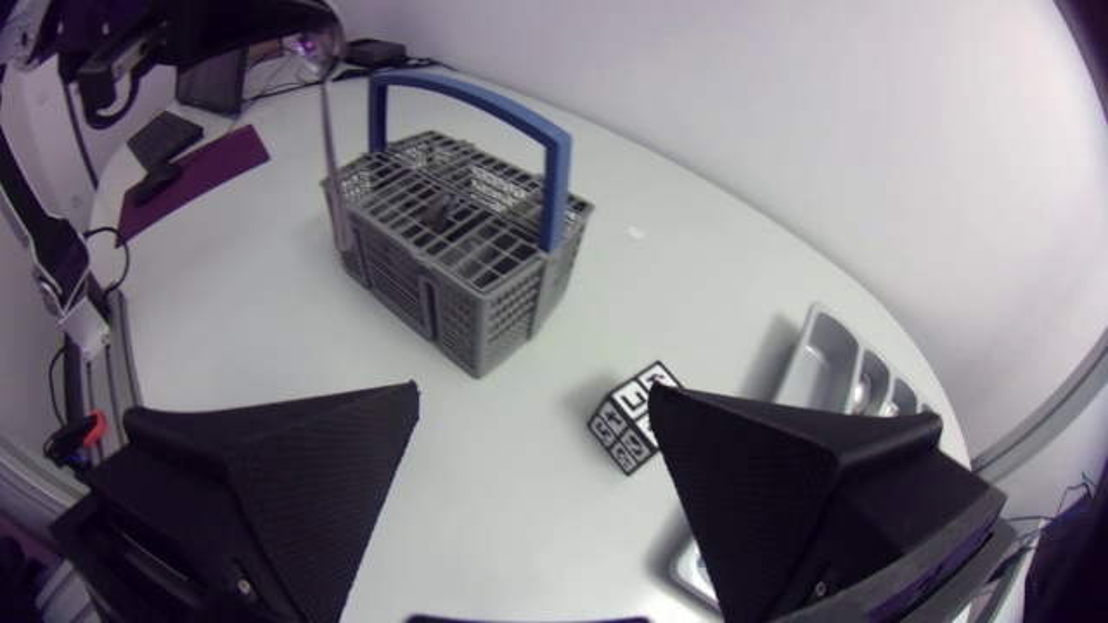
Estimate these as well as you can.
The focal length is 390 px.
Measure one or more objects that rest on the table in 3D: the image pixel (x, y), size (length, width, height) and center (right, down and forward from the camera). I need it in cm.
1. gray cutlery basket: [475, 251], [28.5, 18.7, 15.9], [-11.0, -10.0, 36.5] cm

